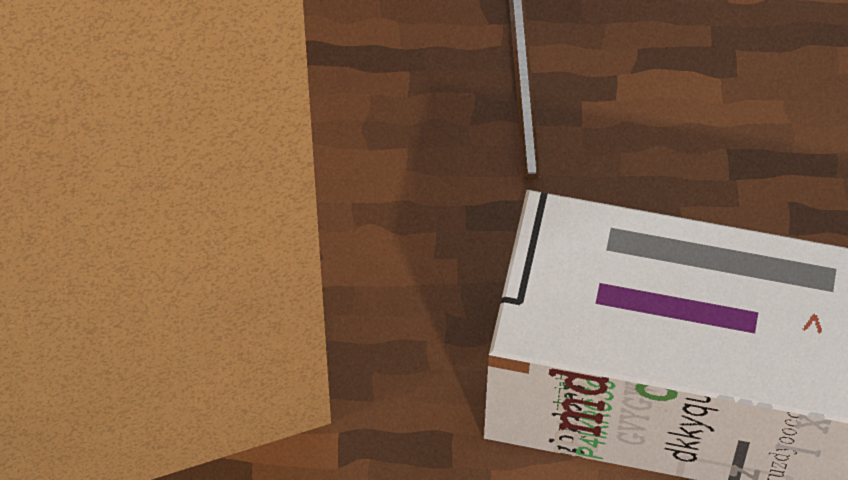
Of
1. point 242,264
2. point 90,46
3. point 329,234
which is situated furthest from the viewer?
point 329,234

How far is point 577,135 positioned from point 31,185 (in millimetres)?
196

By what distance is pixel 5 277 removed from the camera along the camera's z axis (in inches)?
17.16

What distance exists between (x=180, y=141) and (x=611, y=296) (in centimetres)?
12.4

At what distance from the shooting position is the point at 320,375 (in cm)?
51.2

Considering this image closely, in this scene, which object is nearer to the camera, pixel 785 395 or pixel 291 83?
pixel 291 83

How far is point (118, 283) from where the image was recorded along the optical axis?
45.1 cm

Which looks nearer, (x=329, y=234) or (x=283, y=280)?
(x=283, y=280)

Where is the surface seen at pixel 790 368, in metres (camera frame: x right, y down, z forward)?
(0.079, 0.028, 0.493)

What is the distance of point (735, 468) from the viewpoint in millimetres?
516

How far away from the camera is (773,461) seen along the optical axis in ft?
1.67

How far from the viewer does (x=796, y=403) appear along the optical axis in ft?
1.60

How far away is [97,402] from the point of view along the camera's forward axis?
48.7 cm

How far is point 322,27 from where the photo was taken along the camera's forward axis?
0.59 metres

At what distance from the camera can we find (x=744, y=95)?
0.58 m

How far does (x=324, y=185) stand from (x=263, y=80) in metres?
0.16

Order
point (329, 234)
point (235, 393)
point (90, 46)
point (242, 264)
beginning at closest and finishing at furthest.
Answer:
point (90, 46), point (242, 264), point (235, 393), point (329, 234)

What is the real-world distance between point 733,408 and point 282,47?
14.5 cm

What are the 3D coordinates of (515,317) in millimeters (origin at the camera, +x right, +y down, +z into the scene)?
(20, 17, 500)

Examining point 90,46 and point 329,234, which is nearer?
point 90,46

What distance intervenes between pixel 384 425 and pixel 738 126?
12.3 centimetres

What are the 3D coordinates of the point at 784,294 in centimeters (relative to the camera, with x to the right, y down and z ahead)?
(8.0, 1.2, 50.3)

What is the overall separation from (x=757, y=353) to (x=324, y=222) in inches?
4.77
